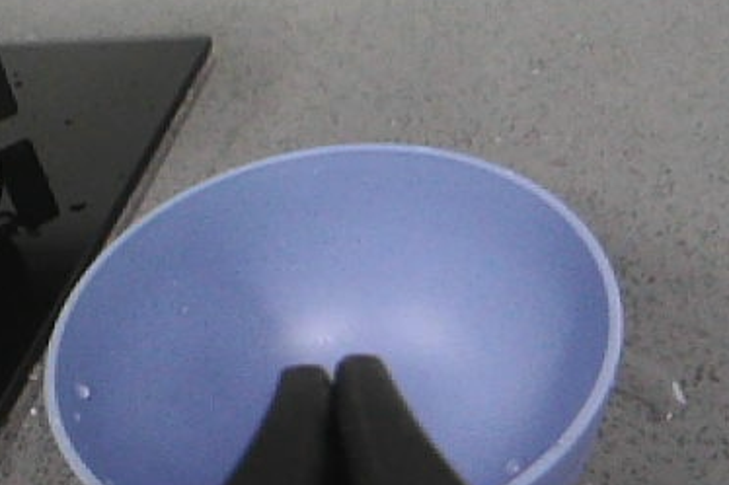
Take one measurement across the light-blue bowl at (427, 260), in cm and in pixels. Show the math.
True size ~ 14.5 cm
Opposite edges: (50, 360), (620, 336)
Size in the image = sqrt((620 - 50)**2 + (360 - 336)**2) = 571 px
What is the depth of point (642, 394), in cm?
30.3
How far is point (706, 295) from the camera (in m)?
0.33
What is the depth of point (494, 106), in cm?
45.3
